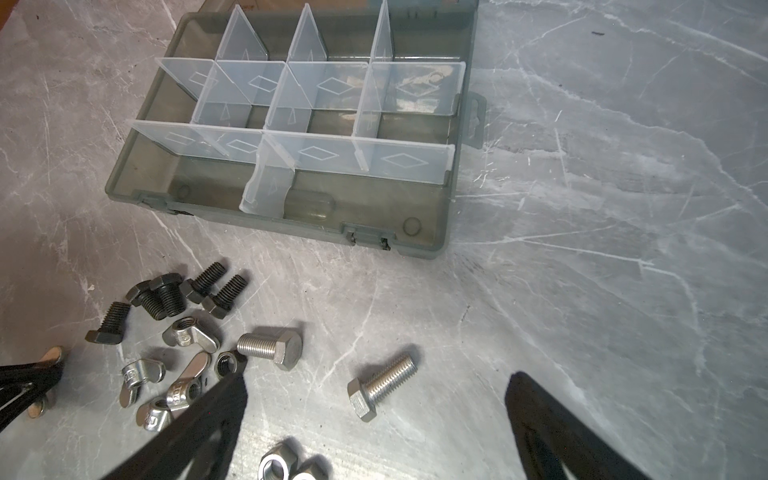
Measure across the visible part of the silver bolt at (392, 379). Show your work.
Real size ~ 5.0 cm
Endpoints: (353, 406), (415, 364)
Size in pixels = sqrt((415 - 353)**2 + (406 - 364)**2) = 75 px
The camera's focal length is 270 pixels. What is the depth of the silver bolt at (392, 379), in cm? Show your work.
Distance = focal length * real size / size in pixels = 270 * 5.0 / 75 = 18.0 cm
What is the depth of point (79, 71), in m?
0.374
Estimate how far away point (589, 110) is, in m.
0.229
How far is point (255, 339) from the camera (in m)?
0.216
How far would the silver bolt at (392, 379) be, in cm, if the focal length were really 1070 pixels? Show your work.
Distance = focal length * real size / size in pixels = 1070 * 5.0 / 75 = 71.3 cm
